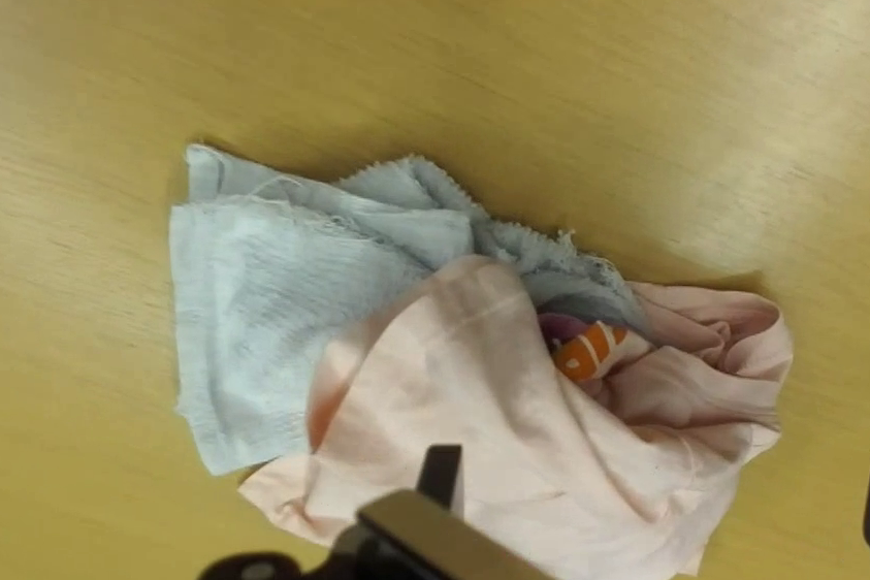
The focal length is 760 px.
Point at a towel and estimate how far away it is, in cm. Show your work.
Location: (602, 466)
Edges: (313, 382), (755, 455)
Size in the image = √((755 − 313)² + (455 − 382)²) = 448 px
Actual size ≈ 22.5 cm
Distance = focal length × actual size / size in the image = 760 × 22.5 / 448 = 38.2 cm
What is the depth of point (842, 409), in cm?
44.3
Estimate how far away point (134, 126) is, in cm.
36.4
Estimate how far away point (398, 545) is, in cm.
10.9
